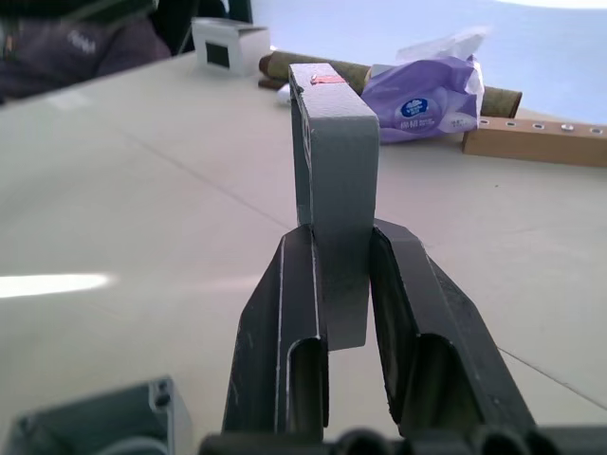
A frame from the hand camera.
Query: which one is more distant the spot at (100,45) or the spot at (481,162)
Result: The spot at (100,45).
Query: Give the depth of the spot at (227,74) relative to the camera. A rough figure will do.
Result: 26 inches.
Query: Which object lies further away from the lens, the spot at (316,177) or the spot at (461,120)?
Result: The spot at (461,120).
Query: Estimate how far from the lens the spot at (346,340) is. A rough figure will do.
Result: 4 inches.
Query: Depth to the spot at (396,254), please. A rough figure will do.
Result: 3 inches.
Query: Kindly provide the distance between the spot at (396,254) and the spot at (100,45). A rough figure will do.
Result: 39 inches.
